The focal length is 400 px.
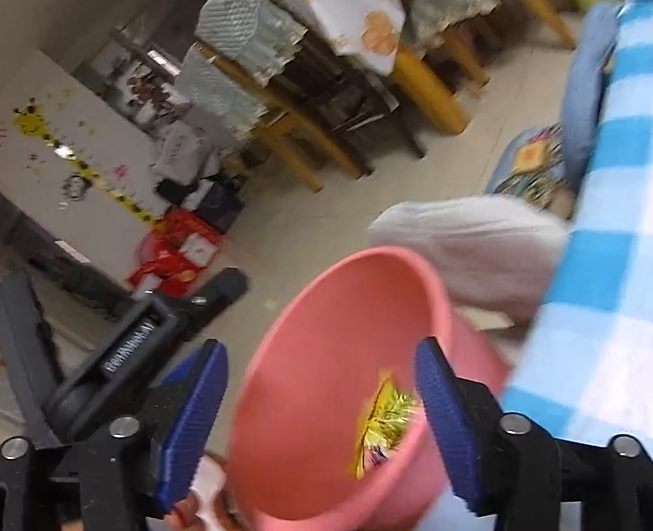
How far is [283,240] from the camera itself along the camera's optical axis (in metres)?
2.030

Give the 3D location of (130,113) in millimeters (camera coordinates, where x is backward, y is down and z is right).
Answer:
(-3501, -1524, -1996)

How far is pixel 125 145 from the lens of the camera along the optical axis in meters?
2.879

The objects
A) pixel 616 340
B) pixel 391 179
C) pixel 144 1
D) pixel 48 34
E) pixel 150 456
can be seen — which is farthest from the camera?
pixel 144 1

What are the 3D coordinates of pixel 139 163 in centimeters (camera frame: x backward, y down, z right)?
(-294.2, -82.2, -153.6)

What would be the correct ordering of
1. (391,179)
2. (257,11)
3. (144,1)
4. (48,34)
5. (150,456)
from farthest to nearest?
(144,1) → (48,34) → (391,179) → (257,11) → (150,456)

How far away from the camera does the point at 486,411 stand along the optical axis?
80 millimetres

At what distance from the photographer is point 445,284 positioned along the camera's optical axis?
39.2 centimetres

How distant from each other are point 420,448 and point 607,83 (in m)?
0.355

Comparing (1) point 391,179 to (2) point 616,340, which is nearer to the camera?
(2) point 616,340

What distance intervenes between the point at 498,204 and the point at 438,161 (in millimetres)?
1095

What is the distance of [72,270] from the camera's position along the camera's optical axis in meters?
3.261

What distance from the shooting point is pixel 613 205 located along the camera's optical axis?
219 mm

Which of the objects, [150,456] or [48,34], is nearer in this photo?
[150,456]

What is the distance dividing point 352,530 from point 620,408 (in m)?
0.153

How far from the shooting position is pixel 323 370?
0.366 meters

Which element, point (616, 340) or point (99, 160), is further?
point (99, 160)

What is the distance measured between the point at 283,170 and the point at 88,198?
1.608 meters

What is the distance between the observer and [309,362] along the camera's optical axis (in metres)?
0.363

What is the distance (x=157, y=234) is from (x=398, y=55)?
237.9cm

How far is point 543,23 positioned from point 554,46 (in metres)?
0.232

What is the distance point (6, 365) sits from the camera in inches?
5.46

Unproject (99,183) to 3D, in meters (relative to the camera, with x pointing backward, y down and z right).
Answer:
(-2.791, -0.639, -1.823)
